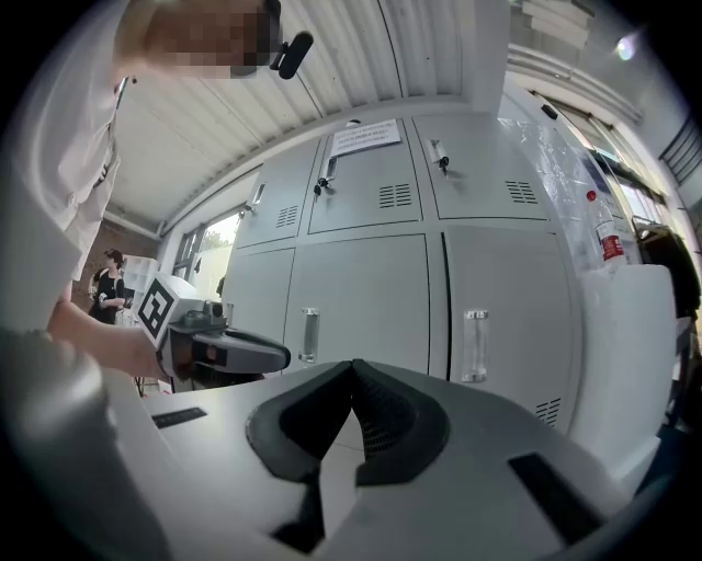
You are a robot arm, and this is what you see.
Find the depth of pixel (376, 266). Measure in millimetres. 310mm
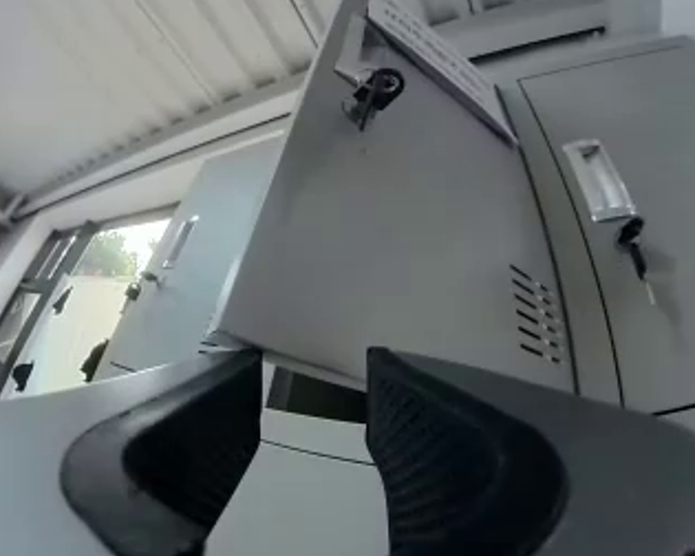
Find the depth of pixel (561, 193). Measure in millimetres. 303mm
